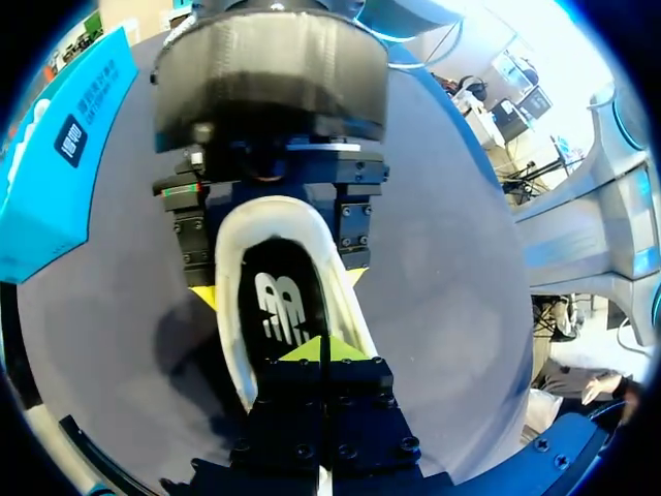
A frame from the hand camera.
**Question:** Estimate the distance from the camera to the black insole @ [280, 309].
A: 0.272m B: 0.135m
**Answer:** B

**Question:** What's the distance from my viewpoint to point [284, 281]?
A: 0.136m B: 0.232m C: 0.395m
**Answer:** A

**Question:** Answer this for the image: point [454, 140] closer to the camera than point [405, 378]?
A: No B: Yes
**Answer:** A

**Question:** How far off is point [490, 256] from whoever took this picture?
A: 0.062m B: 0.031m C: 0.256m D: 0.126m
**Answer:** C

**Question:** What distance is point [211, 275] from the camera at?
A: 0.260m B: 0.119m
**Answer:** B

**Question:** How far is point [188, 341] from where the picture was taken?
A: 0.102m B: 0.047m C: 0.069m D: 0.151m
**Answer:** D

